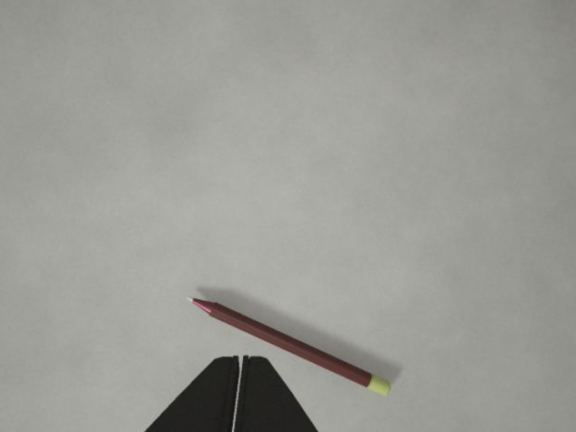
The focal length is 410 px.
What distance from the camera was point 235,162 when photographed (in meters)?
0.226

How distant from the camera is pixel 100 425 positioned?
0.207m

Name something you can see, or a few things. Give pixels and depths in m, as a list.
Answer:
- pen (293, 346): 0.211 m

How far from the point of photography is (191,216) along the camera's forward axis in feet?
0.726

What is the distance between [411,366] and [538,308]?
0.264 feet

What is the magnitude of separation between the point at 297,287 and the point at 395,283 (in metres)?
0.054

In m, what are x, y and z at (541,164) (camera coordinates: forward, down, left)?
(0.242, -0.030, -0.149)

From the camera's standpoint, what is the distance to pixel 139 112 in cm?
22.5

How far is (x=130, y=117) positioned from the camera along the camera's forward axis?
0.224 meters

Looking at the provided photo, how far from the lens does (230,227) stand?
222 mm

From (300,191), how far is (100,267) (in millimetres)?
113

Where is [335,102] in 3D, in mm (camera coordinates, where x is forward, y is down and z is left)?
(235, -65, -27)

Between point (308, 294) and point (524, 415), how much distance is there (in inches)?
5.37

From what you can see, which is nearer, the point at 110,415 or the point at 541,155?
the point at 110,415

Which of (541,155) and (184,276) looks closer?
(184,276)

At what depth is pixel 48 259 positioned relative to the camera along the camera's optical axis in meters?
0.213

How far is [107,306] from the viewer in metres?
0.213

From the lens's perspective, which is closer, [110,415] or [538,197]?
[110,415]
